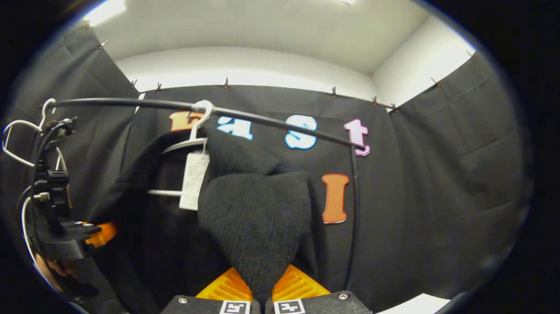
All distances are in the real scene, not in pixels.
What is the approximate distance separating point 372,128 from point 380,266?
3.500ft

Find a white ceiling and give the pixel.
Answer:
(244, 18)

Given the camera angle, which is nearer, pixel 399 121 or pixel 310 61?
pixel 399 121

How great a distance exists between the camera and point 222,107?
1.08m

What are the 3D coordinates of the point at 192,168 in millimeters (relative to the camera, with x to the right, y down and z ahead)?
(-140, 20, 258)

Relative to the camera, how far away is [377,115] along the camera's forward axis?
118.6cm

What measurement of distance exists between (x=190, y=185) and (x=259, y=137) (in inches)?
32.52

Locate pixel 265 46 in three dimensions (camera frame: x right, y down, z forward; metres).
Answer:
(-0.125, -1.617, 1.853)

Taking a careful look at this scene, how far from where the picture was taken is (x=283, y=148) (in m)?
1.03

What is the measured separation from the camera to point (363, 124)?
112.9 centimetres

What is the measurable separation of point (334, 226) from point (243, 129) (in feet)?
2.77

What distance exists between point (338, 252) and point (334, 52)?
244.7 cm

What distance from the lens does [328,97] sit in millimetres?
1193

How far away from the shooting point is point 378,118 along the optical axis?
46.31 inches

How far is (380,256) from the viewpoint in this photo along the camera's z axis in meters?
0.82

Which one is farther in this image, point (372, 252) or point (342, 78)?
point (342, 78)

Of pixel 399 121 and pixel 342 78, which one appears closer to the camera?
pixel 399 121

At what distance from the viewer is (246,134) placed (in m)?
1.06
